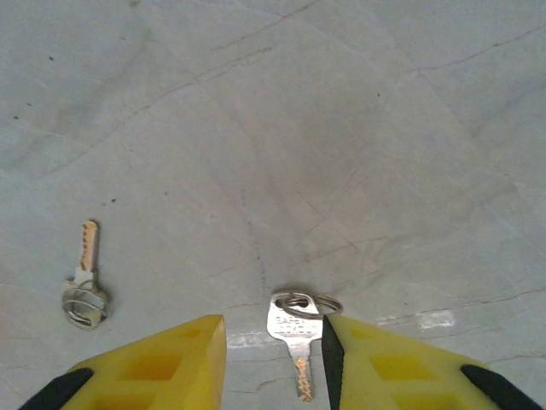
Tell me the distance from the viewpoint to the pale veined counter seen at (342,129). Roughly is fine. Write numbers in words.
Five inches.
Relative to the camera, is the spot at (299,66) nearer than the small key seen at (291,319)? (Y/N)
Y.
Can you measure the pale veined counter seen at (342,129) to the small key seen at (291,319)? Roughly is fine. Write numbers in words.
Three inches.
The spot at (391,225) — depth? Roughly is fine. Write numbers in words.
Five inches.
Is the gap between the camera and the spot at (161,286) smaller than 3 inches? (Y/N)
N.
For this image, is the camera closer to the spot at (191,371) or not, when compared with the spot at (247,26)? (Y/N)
Y.
